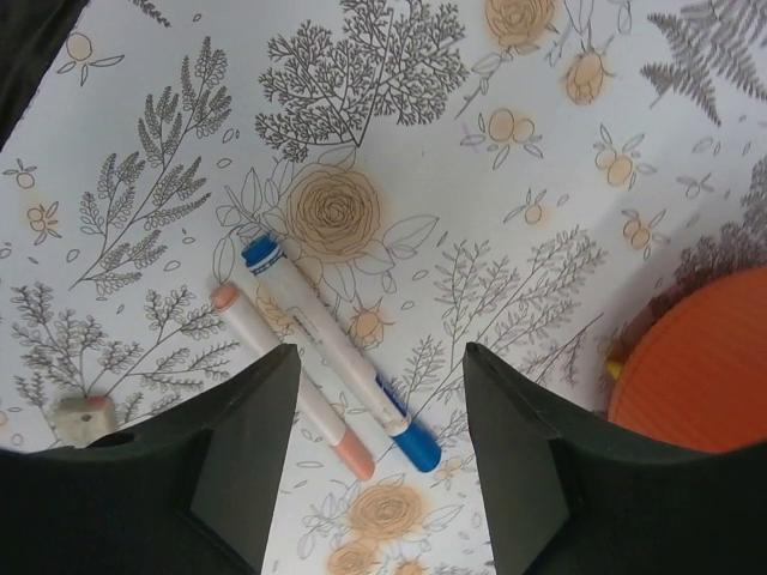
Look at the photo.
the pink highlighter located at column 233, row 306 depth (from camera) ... 7.7 in
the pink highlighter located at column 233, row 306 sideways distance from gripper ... 2.4 in left
